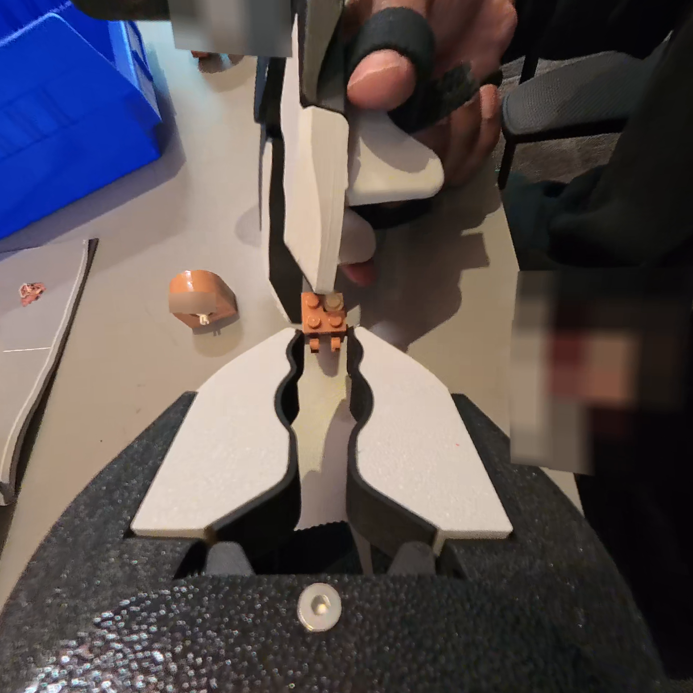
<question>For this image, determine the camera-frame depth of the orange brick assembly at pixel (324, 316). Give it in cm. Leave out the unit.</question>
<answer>13.5</answer>
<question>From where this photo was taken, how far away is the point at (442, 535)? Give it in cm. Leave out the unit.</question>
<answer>6.2</answer>
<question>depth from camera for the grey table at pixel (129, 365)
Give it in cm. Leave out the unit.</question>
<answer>22.2</answer>
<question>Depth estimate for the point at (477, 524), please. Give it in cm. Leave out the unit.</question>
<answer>6.4</answer>
